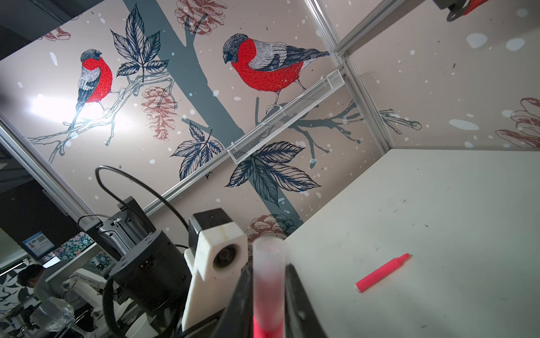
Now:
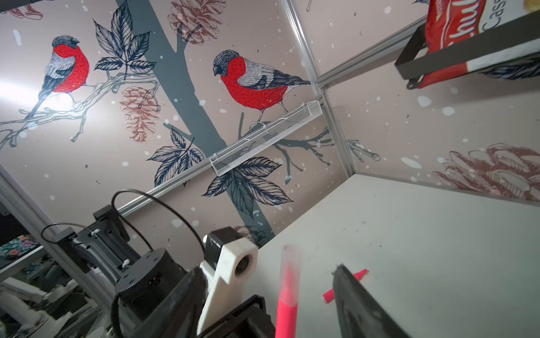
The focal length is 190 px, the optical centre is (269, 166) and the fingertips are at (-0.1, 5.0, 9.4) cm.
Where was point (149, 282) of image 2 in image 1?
[141, 266]
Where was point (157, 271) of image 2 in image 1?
[149, 254]
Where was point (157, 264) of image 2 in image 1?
[149, 246]
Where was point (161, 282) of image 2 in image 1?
[154, 265]
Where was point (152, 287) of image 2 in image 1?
[145, 271]
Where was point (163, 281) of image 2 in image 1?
[156, 265]
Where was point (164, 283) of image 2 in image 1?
[158, 267]
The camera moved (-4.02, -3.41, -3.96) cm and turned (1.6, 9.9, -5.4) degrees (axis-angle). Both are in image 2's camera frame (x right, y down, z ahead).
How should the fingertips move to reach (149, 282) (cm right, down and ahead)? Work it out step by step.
In image 1: (141, 266)
Lens distortion: small
Corrected for the turn = (141, 266) rotated by (-1.6, -9.9, 5.4) degrees = (72, 273)
Disparity in x = 72 − 149 = -77 px
Pixels from centre = 72 − 269 = -197 px
Depth = (focal length × move right − pixels from centre × move ahead) / disparity = (190 × (-4.02) − (-197) × (-3.96)) / (-77) = (-763.8 − 780.12) / (-77) = -1543.92 / (-77) = 20.1 cm
Right of the camera ≈ -12.7 cm
Down from the camera ≈ 11.6 cm
Offset = (right, down, depth) − fingertips = (-12.7, 11.6, 20.1) − (-0.1, 5.0, 9.4) = (-12.6, 6.6, 10.7) cm
Would the fingertips close on that exact spot? no
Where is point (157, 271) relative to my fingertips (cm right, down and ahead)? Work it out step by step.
In image 1: (149, 254)
Lens distortion: small
Corrected for the turn = (149, 254) rotated by (-1.6, -9.9, 5.4) degrees = (85, 259)
Disparity in x = 85 − 157 = -72 px
Pixels from centre = 85 − 269 = -184 px
Depth = (focal length × move right − pixels from centre × move ahead) / disparity = (190 × (-4.02) − (-184) × (-3.96)) / (-72) = (-763.8 − 728.64) / (-72) = -1492.44 / (-72) = 20.7 cm
Right of the camera ≈ -12.3 cm
Down from the camera ≈ 10.8 cm
Offset = (right, down, depth) − fingertips = (-12.3, 10.8, 20.7) − (-0.1, 5.0, 9.4) = (-12.2, 5.8, 11.3) cm
Would the fingertips close on that exact spot? no
